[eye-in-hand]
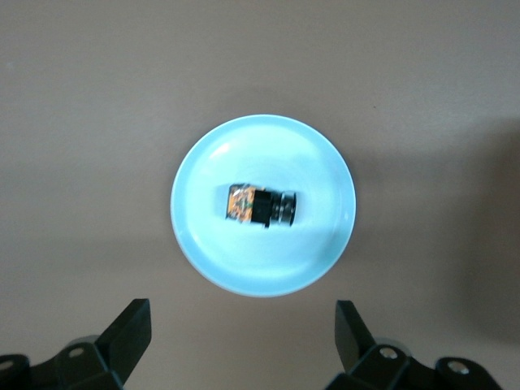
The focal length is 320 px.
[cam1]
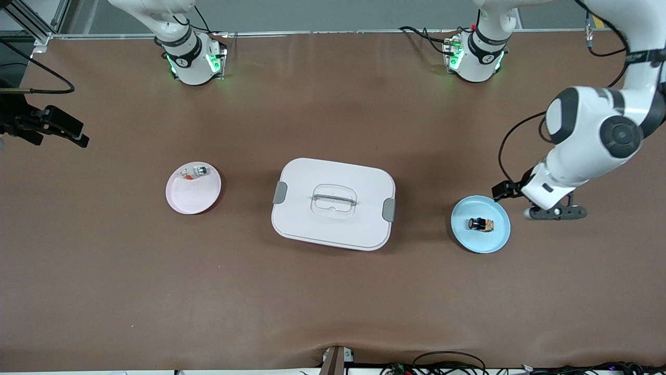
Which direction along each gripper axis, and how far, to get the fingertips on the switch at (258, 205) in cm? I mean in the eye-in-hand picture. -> right: 0.6 centimetres, then up: 4.3 centimetres, then forward: 14.4 centimetres
